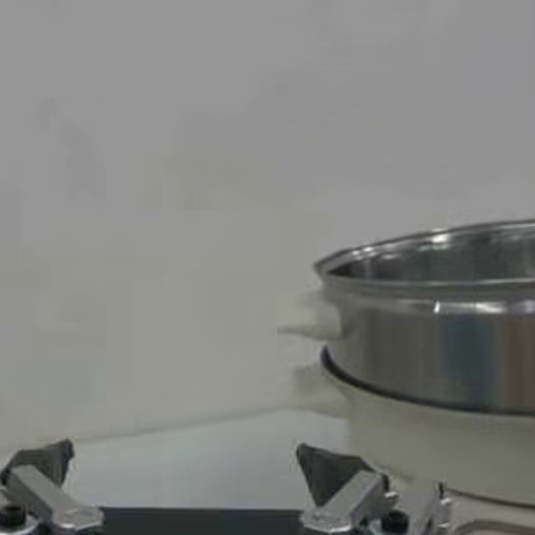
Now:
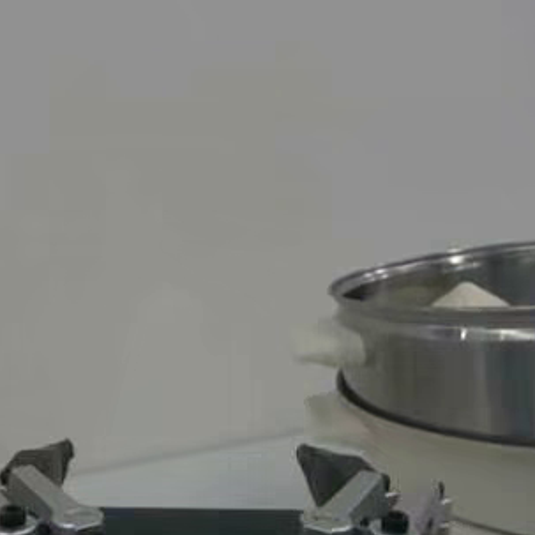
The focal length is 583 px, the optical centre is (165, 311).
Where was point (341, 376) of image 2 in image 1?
[325, 351]
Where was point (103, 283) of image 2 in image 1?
[109, 259]
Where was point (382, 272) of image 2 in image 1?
[369, 250]
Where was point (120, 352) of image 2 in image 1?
[127, 326]
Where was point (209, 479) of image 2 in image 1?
[209, 448]
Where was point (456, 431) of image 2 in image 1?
[428, 399]
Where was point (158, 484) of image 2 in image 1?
[160, 453]
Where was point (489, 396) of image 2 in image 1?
[458, 366]
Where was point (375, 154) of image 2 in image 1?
[379, 132]
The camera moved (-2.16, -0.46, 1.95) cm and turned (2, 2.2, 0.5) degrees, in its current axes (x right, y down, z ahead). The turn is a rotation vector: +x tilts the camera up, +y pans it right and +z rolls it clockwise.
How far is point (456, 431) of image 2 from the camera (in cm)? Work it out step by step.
In image 1: (428, 399)
Lens distortion: small
Corrected for the turn = (428, 399) rotated by (-2, -2.2, -0.5) degrees = (404, 416)
Disparity in x = 404 − 456 = -52 px
Pixels from centre = 404 − 165 = 239 px
Depth = (focal length × move right − pixels from centre × move ahead) ÷ disparity = (583 × (-2.16) − 239 × 1.95) ÷ (-52) = (-1259.28 − 466.05) ÷ (-52) = -1725.33 ÷ (-52) = 33.2 cm
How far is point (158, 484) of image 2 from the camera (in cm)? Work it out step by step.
In image 1: (160, 453)
Lens distortion: small
Corrected for the turn = (160, 453) rotated by (-2, -2.2, -0.5) degrees = (139, 475)
Disparity in x = 139 − 158 = -19 px
Pixels from centre = 139 − 165 = -26 px
Depth = (focal length × move right − pixels from centre × move ahead) ÷ disparity = (583 × (-2.16) − (-26) × 1.95) ÷ (-19) = (-1259.28 − (-50.7)) ÷ (-19) = -1208.58 ÷ (-19) = 63.6 cm
